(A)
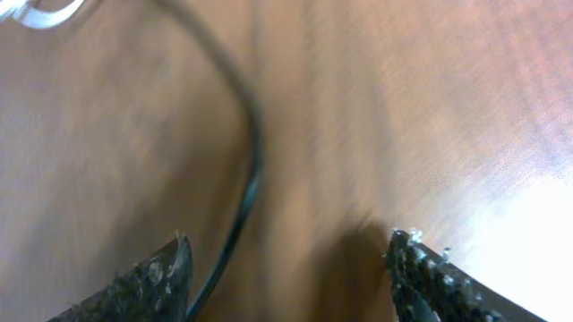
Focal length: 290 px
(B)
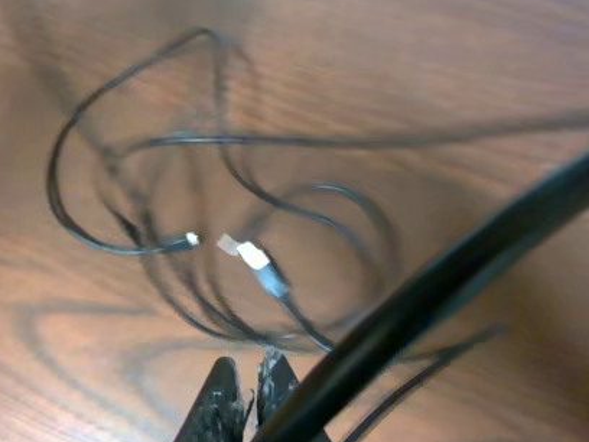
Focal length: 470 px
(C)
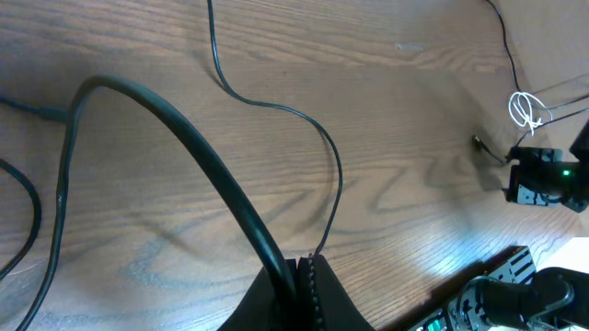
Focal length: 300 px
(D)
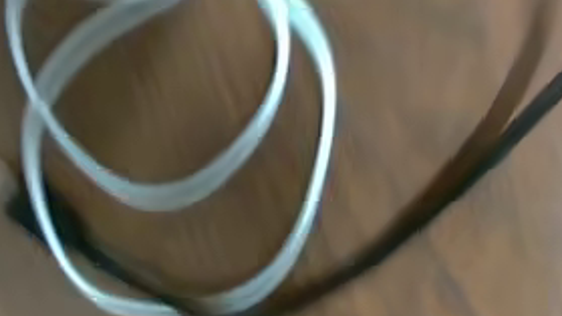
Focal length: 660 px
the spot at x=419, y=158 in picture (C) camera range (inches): 20.2
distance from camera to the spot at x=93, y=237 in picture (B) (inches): 14.5
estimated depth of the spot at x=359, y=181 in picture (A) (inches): 4.3
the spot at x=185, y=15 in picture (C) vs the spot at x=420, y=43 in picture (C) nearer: spot at x=185, y=15 in picture (C)
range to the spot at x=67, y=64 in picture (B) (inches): 17.2
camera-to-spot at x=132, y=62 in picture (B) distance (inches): 17.4
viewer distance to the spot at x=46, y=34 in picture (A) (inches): 7.5
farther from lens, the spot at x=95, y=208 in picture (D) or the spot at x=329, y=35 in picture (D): spot at x=95, y=208 in picture (D)
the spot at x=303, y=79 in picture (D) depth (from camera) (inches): 7.4
